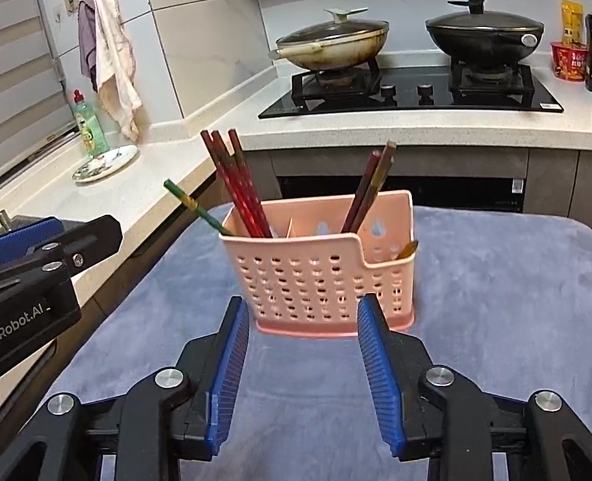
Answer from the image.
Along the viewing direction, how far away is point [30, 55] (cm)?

Roughly 82.2cm.

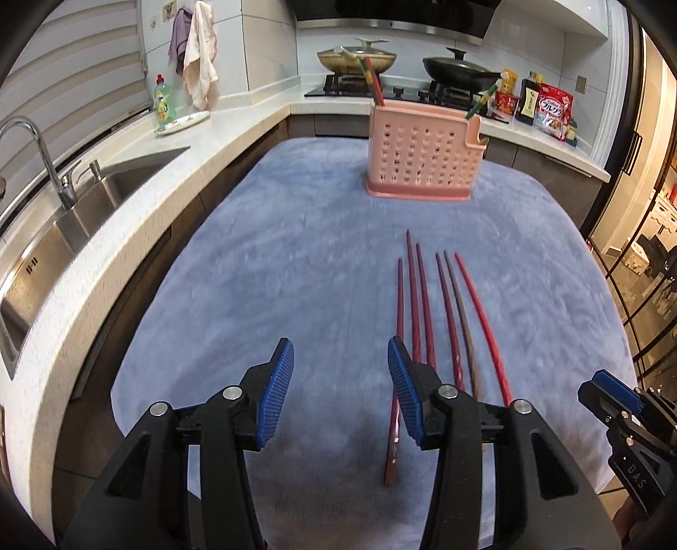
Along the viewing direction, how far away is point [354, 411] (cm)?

Roughly 19.2cm.

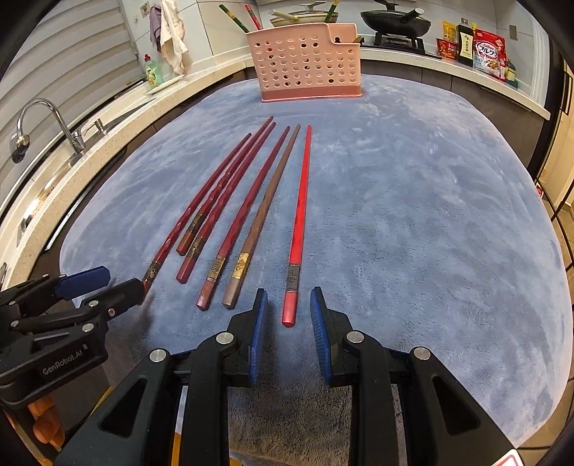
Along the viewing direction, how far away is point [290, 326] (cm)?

Roughly 12.3cm.

